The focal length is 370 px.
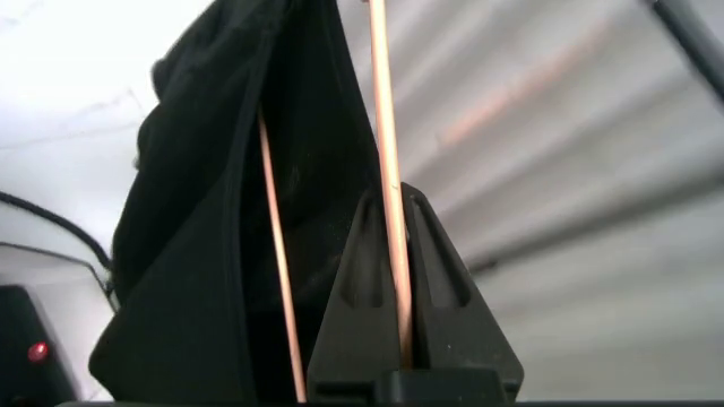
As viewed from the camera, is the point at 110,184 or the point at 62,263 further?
the point at 110,184

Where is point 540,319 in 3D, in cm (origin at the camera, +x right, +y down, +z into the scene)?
(61.0, 39.0, 122.9)

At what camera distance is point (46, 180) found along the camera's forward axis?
36.88 inches

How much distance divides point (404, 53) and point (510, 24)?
37.0 centimetres

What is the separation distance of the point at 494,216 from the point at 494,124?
30.5cm

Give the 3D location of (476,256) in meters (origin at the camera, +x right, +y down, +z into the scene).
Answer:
(0.420, 0.186, 1.312)

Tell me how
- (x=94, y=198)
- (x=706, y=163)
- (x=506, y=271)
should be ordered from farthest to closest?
1. (x=506, y=271)
2. (x=94, y=198)
3. (x=706, y=163)

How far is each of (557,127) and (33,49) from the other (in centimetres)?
150.4

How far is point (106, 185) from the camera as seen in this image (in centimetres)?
100.5

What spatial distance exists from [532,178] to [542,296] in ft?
1.33

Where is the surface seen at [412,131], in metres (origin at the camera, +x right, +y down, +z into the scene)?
(0.195, -0.268, 1.353)

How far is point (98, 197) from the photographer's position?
38.75 inches

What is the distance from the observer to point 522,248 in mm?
1193

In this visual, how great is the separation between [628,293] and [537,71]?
26.13 inches

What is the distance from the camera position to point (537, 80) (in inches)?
38.88

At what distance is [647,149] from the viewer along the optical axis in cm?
86.8

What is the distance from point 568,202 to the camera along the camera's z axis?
3.425ft

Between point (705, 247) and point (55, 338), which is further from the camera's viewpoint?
point (705, 247)

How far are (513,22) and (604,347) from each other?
0.99 meters

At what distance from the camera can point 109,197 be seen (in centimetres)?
99.8

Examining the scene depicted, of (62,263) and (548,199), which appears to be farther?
(548,199)

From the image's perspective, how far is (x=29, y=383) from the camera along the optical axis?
620 mm

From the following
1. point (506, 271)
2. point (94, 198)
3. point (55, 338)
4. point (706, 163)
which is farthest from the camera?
point (506, 271)
